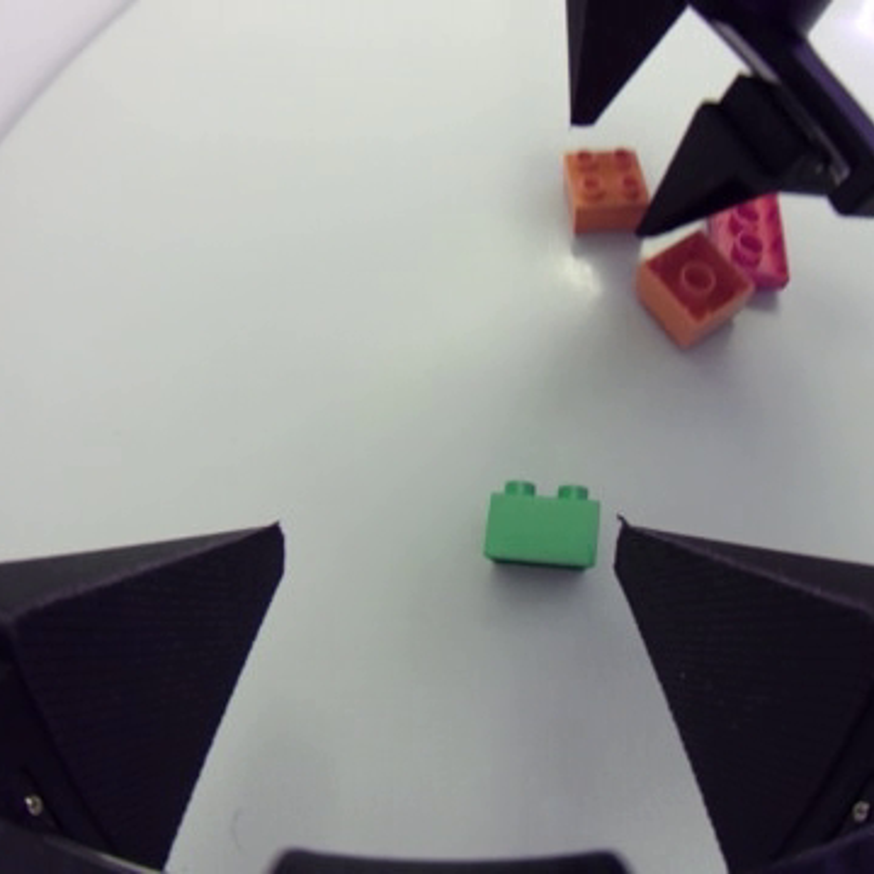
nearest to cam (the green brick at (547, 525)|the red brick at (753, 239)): green brick
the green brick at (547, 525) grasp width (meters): 0.019
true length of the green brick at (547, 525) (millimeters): 32
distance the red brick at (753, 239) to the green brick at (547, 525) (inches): 5.8
